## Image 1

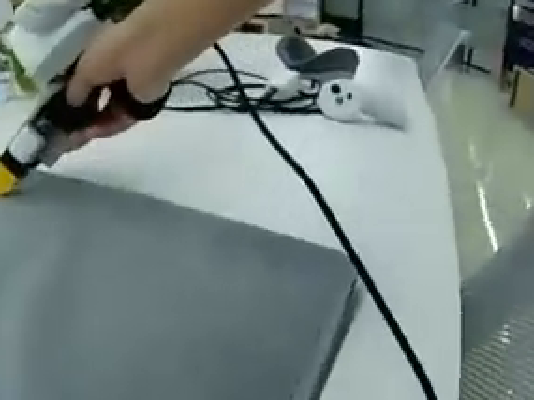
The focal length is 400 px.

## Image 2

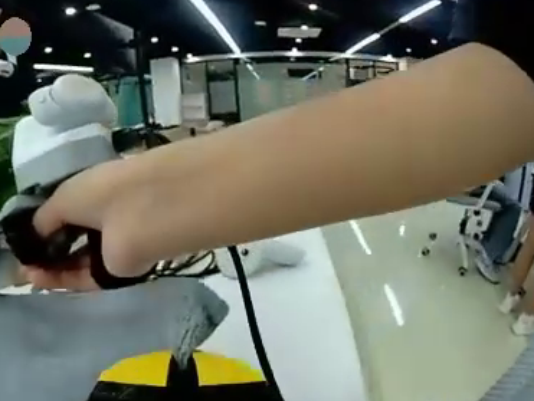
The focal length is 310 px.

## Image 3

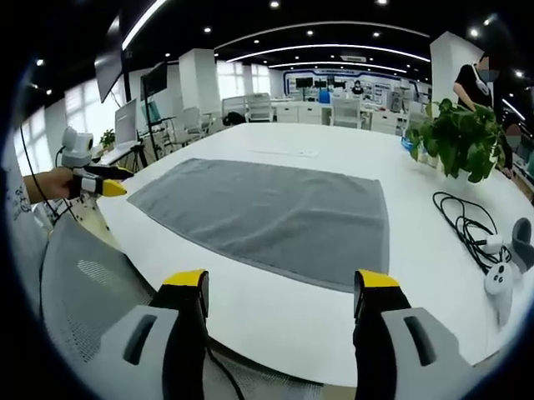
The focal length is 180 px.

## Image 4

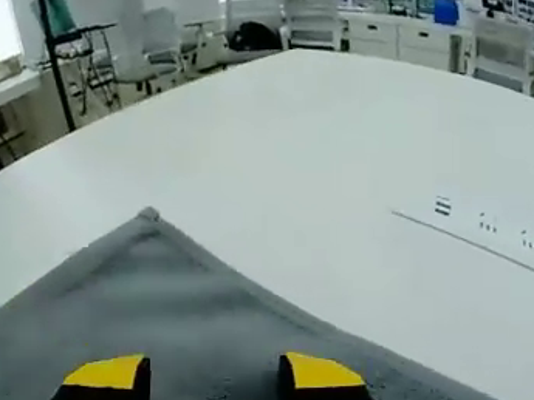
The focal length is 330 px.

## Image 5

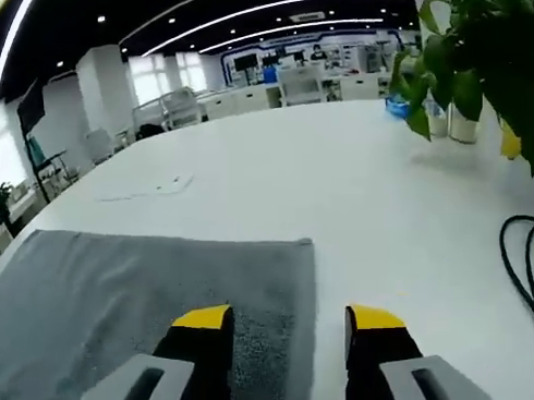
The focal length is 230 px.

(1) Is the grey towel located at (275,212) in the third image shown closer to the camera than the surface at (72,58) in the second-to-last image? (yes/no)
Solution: Yes.
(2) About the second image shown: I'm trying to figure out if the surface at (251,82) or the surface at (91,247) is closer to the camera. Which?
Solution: The surface at (91,247).
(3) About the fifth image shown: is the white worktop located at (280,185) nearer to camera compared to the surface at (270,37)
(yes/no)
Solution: Yes.
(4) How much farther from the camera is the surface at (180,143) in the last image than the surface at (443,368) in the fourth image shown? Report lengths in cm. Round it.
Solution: 52 cm.
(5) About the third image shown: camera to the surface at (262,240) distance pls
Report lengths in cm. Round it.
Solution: 30 cm.
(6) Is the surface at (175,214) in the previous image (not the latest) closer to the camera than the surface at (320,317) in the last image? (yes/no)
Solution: No.
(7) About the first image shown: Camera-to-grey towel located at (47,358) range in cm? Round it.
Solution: 17 cm.
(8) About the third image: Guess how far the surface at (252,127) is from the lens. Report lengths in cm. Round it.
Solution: 112 cm.
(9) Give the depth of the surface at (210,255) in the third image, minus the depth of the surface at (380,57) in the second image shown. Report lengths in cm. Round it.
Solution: -572 cm.
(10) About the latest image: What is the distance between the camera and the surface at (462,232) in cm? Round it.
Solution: 15 cm.
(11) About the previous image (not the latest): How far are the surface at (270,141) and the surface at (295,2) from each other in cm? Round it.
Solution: 251 cm.
